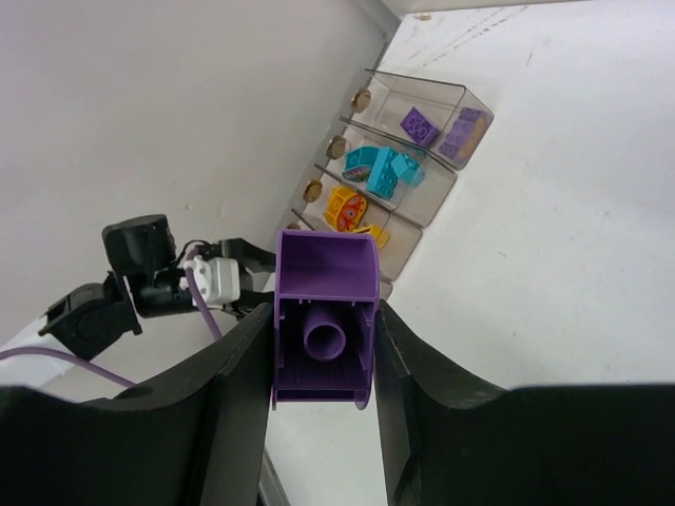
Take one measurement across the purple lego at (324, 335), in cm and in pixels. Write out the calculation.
Real size ≈ 5.4 cm
Edges: (321, 400), (329, 233)
Apparent size = √((329 − 321)² + (400 − 233)²) = 167 px
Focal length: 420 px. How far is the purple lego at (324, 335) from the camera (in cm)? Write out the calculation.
Distance from the camera = focal length × real size ÷ apparent size = 420 × 5.4 ÷ 167 = 13.6 cm
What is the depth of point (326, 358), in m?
0.133
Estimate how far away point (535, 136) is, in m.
0.427
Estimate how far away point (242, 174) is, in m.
0.755
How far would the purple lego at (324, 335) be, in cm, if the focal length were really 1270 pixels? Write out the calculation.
Distance from the camera = focal length × real size ÷ apparent size = 1270 × 5.4 ÷ 167 = 41.1 cm
